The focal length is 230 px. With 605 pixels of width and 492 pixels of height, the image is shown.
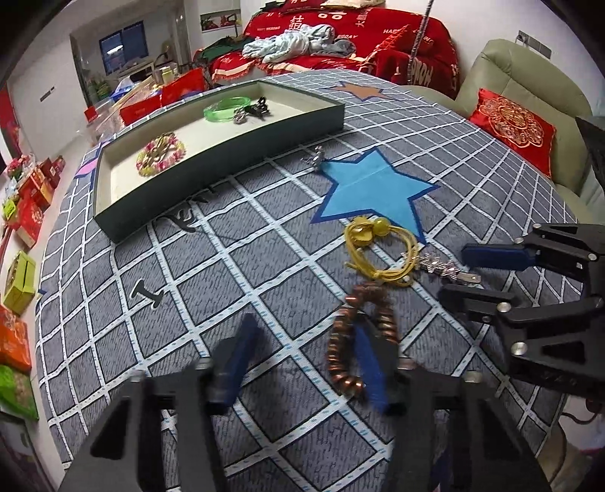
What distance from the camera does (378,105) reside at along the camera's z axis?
0.332 m

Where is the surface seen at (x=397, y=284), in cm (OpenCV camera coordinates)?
(5.9, 1.6, 14.0)

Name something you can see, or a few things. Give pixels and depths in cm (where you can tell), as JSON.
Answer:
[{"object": "red cushion", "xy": [514, 125]}, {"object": "silver star hair clip", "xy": [439, 265], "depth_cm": 14.1}, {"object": "dark green tray", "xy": [227, 159], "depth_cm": 19.1}, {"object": "green bangle", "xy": [227, 108]}, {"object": "brown spiral hair tie", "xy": [342, 341]}, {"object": "pink bead bracelet", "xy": [161, 153]}]

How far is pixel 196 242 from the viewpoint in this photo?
159 millimetres

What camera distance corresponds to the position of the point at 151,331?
12.0cm

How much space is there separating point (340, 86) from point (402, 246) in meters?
0.432

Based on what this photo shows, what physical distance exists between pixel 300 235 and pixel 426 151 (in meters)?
0.209

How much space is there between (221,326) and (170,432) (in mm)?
74

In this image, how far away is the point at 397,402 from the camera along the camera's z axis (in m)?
0.060

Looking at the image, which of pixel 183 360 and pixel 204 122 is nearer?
pixel 183 360

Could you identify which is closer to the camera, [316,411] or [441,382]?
[441,382]

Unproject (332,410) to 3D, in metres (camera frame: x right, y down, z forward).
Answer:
(0.014, 0.076, 0.100)

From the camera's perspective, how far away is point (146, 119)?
34.8cm

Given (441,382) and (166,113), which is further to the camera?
(166,113)

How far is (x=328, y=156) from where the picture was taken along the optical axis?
0.221 m

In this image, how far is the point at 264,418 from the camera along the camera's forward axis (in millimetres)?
97

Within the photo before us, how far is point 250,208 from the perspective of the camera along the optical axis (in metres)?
0.177

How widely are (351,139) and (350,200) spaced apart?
0.368 feet
